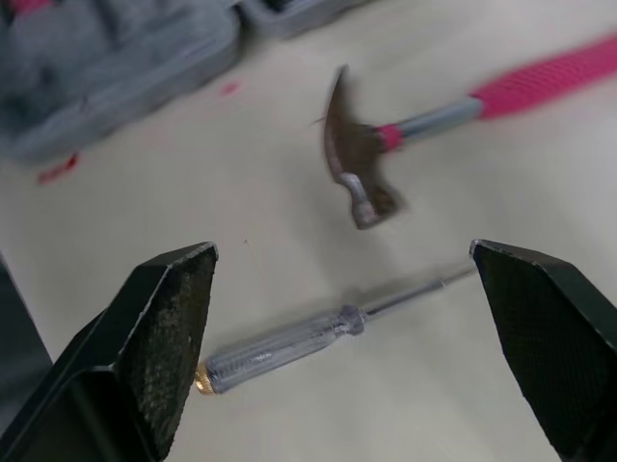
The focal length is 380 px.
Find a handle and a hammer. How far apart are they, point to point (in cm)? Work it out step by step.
Handle: at (527, 87), depth ~ 17.4 cm
Hammer: at (354, 144), depth ~ 16.7 cm
Offset across the image ~ 8.7 cm
Depth offset = 17.4 - 16.7 = 0.7 cm
Straight-line distance = sqrt(offset across the image**2 + depth offset**2) = sqrt(8.7**2 + 0.7**2) = 8.7 cm
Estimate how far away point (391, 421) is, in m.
0.145
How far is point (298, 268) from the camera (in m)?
0.162
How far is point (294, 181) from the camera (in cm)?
17.0
